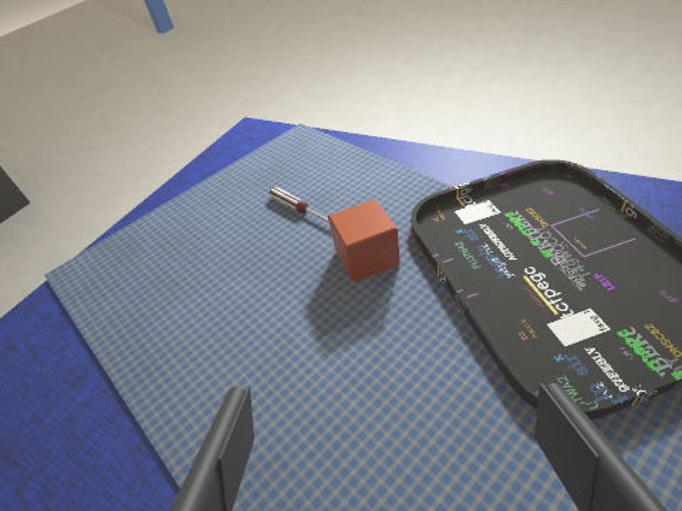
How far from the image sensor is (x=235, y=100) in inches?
85.80

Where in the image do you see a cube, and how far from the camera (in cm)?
(365,240), 38.8 cm

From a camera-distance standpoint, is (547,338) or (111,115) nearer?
(547,338)

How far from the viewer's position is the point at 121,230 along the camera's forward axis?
0.535 m

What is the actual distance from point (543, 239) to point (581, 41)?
2125mm

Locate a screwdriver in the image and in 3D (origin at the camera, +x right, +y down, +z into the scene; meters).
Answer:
[293,202], at (-0.054, -0.060, 0.502)

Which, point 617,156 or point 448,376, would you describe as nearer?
point 448,376

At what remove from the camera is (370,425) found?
1.052 feet

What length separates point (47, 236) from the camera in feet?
5.250

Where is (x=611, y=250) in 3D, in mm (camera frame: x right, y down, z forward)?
(244, -4, 396)

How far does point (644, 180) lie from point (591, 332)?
0.221 metres

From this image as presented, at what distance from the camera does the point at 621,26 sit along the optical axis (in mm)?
2107

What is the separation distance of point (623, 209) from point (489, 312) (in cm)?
18.4

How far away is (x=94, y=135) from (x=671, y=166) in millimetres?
2368

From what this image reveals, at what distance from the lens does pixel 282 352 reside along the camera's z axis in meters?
0.376

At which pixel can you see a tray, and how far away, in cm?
(584,287), 37.2 cm

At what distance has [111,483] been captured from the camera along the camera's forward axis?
322 mm

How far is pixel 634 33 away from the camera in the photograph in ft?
6.673

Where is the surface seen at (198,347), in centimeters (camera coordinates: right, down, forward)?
(-12.8, 8.2, 39.4)
